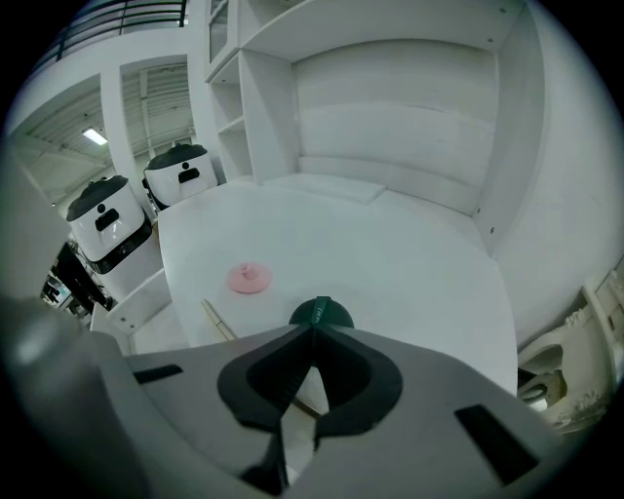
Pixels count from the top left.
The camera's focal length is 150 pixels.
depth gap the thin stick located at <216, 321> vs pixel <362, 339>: 49 millimetres
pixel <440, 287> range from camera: 149 millimetres
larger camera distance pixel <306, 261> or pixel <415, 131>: Pixel <415, 131>
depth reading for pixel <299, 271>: 179 millimetres
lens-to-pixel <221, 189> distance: 543 millimetres
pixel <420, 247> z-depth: 210 millimetres
